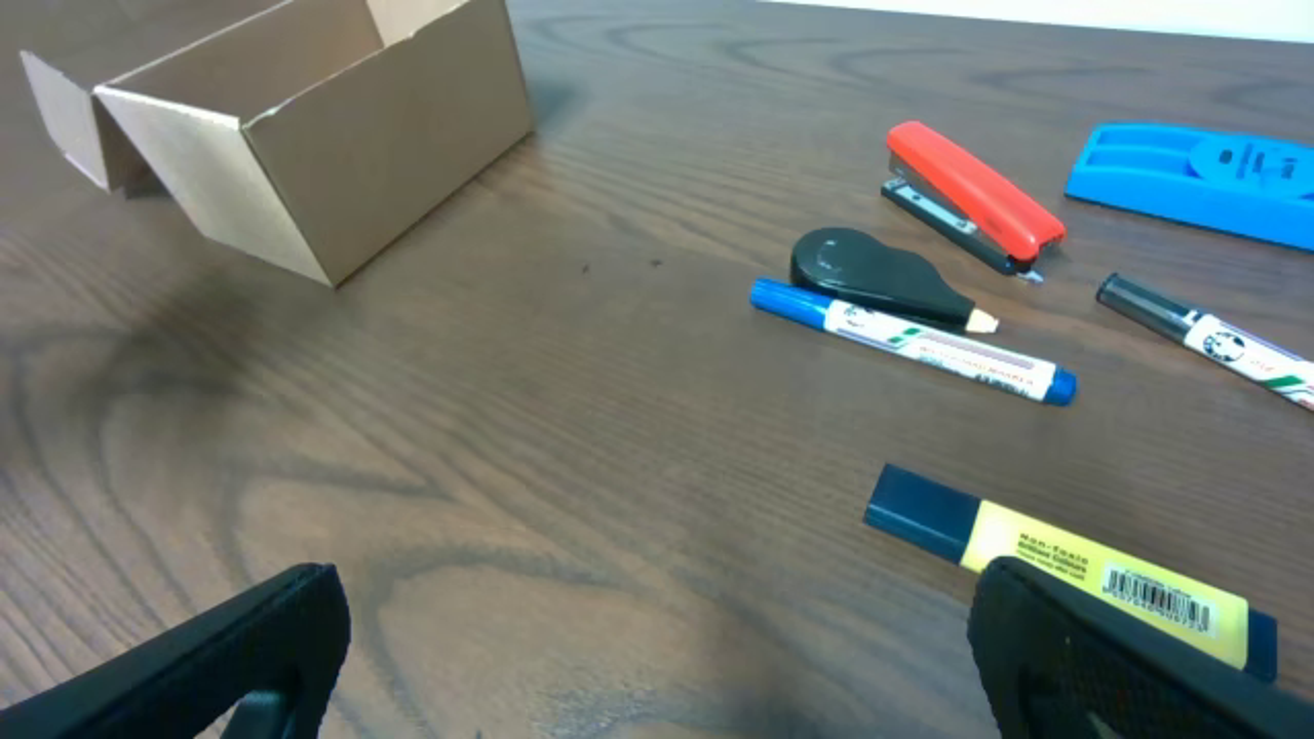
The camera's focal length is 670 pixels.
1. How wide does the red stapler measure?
Maybe 1.4 inches.
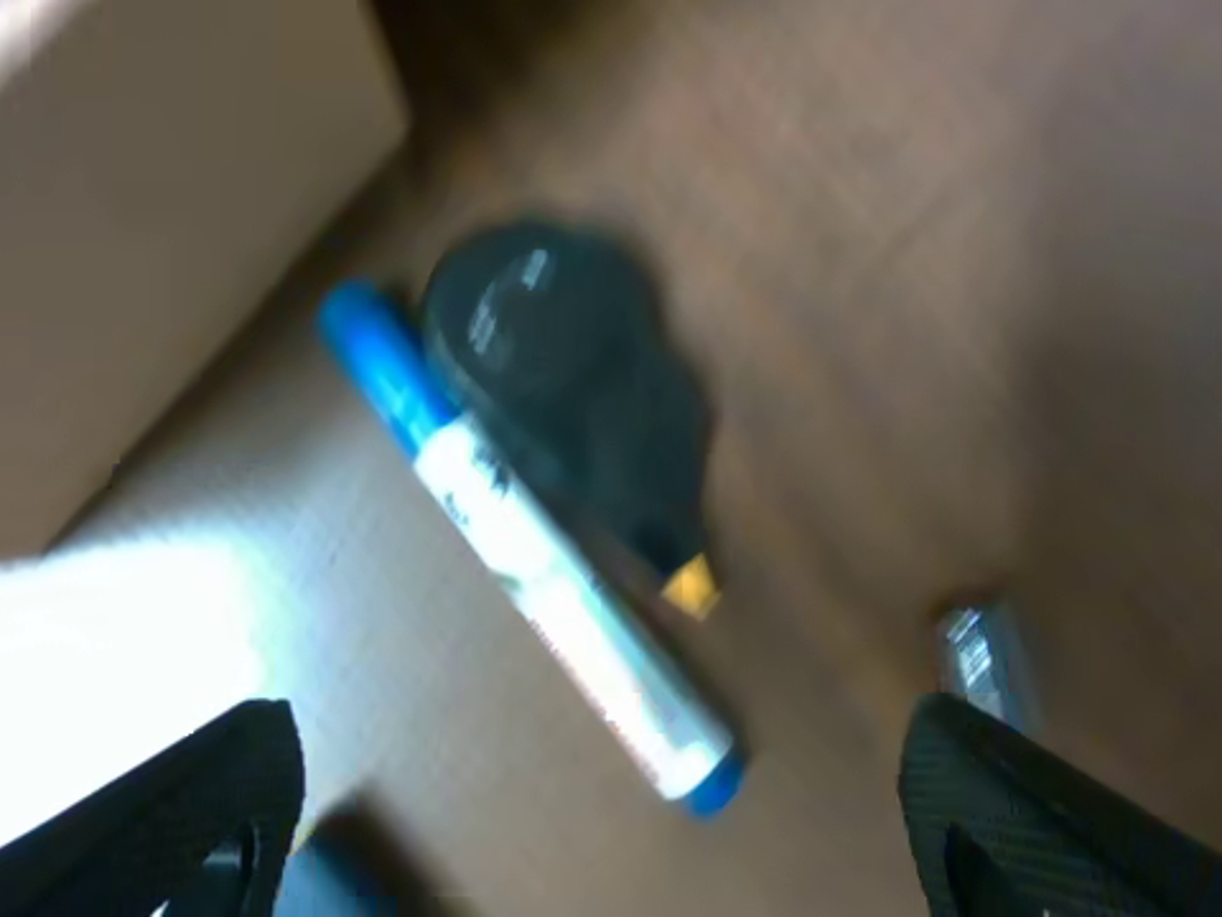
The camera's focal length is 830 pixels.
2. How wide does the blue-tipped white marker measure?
Maybe 0.6 inches.
